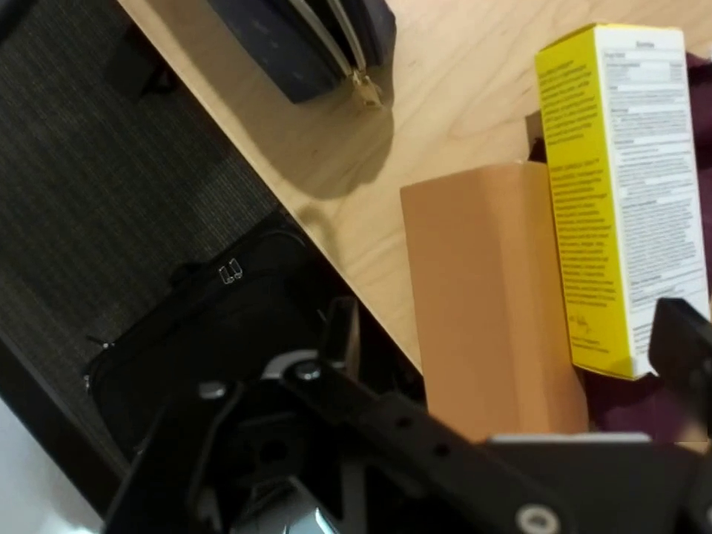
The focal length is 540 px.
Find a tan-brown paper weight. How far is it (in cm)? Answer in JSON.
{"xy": [500, 377], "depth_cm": 21.7}
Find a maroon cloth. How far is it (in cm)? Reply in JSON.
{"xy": [632, 406], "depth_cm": 24.4}
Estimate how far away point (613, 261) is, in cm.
20.3
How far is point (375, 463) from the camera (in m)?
0.09
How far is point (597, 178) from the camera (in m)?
0.20
